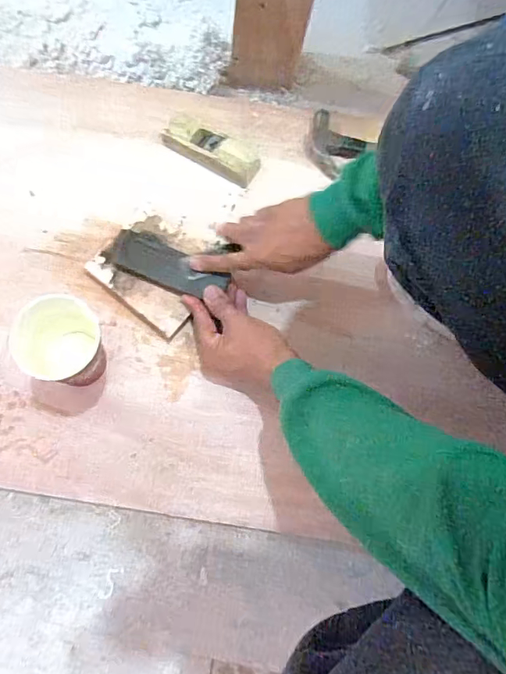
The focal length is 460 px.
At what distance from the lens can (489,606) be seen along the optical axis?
28.4 centimetres

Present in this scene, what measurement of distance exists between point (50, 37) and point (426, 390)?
0.816 m

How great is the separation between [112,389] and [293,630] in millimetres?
339

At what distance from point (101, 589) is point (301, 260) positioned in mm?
434

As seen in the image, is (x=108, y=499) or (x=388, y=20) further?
(x=388, y=20)

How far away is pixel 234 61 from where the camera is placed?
67.4 centimetres

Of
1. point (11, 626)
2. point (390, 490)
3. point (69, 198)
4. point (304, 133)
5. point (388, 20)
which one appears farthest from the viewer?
point (388, 20)

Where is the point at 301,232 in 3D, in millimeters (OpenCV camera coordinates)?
(52, -120, 521)

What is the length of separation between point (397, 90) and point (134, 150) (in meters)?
0.456

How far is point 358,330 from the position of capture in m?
0.626

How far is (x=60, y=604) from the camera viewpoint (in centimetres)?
51.6

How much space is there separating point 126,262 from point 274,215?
0.194m

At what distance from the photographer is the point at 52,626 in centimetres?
51.1

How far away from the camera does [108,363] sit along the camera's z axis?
573 millimetres

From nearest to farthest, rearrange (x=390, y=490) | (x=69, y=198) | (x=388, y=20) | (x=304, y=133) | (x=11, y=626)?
1. (x=390, y=490)
2. (x=11, y=626)
3. (x=69, y=198)
4. (x=304, y=133)
5. (x=388, y=20)

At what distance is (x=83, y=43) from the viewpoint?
2.379 ft

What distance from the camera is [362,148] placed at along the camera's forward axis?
0.694 m

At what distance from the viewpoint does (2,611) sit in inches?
19.95

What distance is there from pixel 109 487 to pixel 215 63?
63.3cm

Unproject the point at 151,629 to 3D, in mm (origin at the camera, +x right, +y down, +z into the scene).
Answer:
(-114, 320, 524)

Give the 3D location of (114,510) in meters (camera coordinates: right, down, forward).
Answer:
(-0.164, 0.202, 0.544)

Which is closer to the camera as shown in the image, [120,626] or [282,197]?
[120,626]

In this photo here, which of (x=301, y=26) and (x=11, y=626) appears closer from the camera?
(x=11, y=626)
